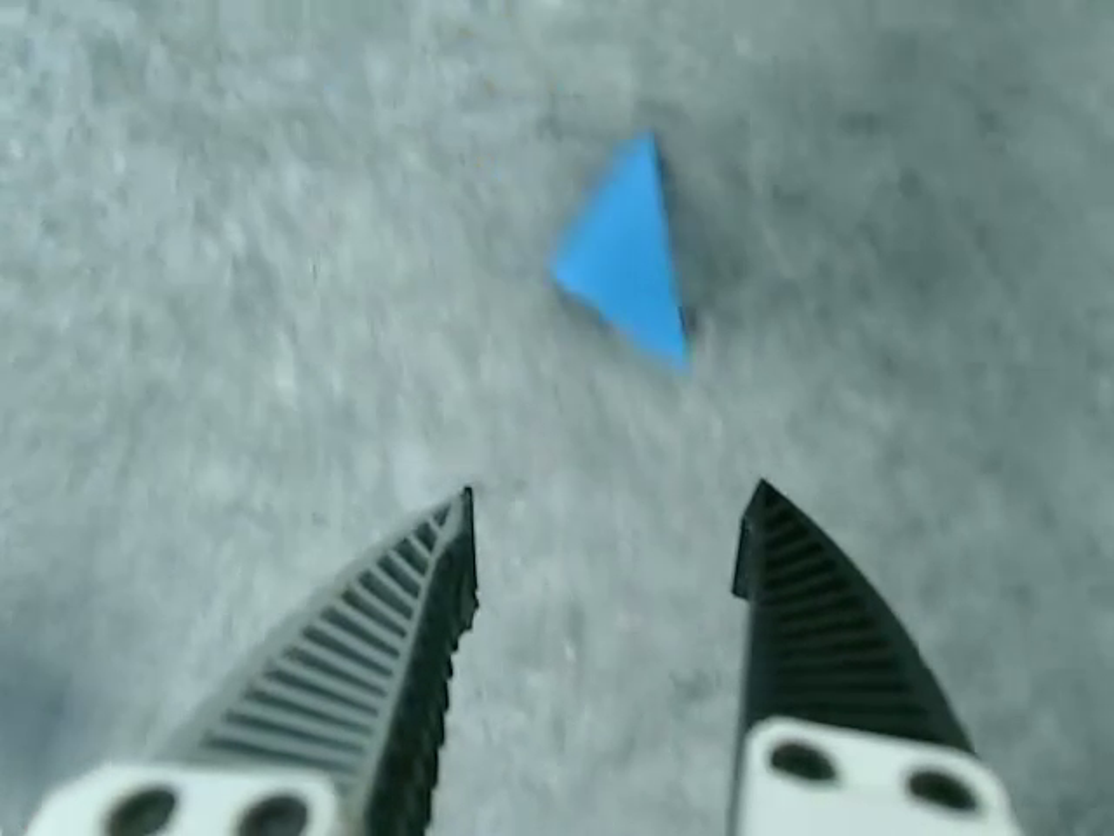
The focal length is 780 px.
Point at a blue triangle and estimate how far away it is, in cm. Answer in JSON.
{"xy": [630, 256], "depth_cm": 18.2}
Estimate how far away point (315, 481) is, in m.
0.206
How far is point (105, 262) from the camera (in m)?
0.192
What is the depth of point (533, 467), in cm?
20.1
